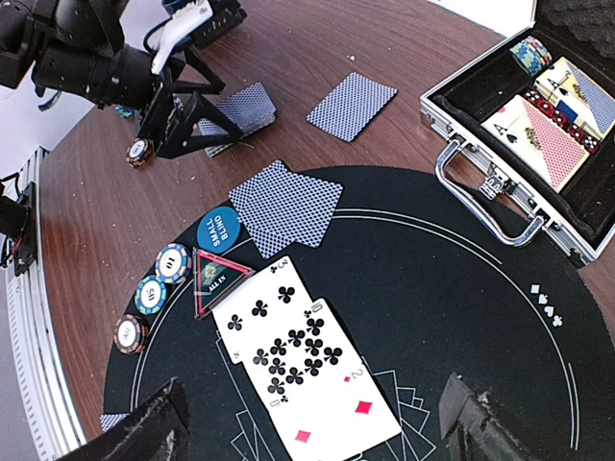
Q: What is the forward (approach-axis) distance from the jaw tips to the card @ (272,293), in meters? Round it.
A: The gripper's remaining advance to be level with the card @ (272,293) is 0.16m.
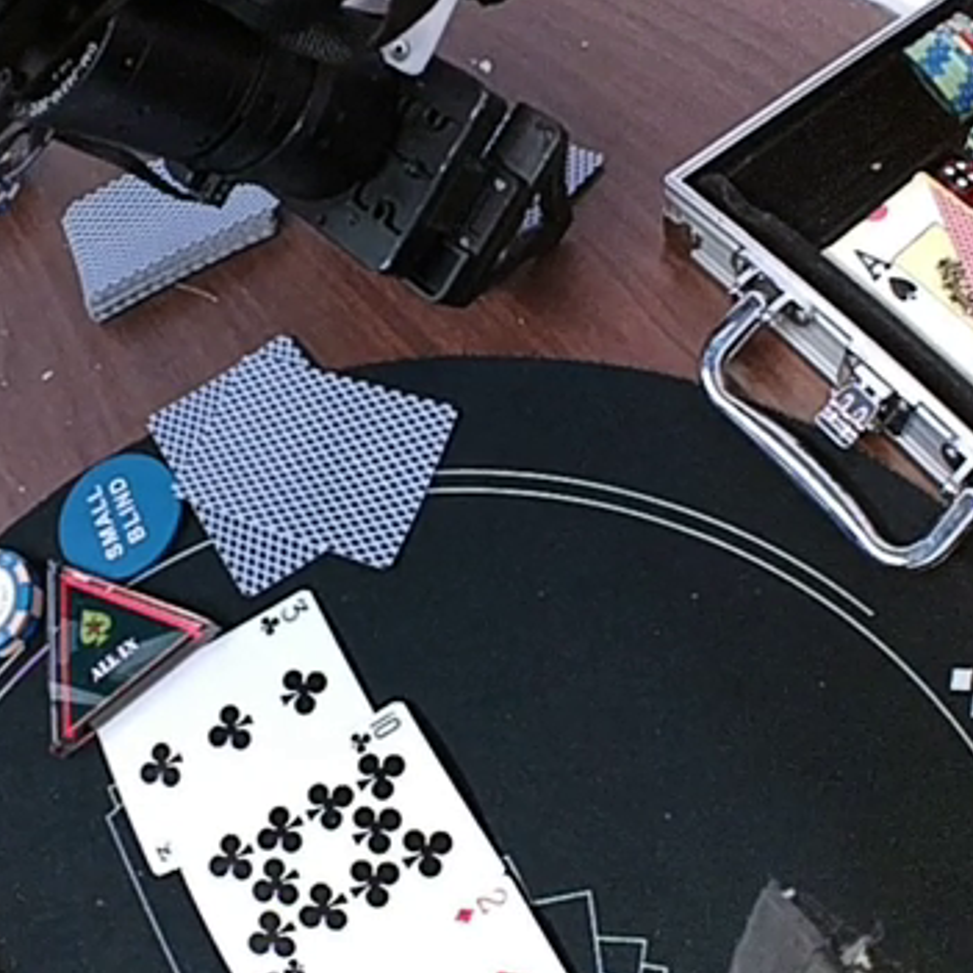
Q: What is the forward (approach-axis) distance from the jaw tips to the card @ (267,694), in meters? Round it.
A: The gripper's remaining advance to be level with the card @ (267,694) is 0.17m.
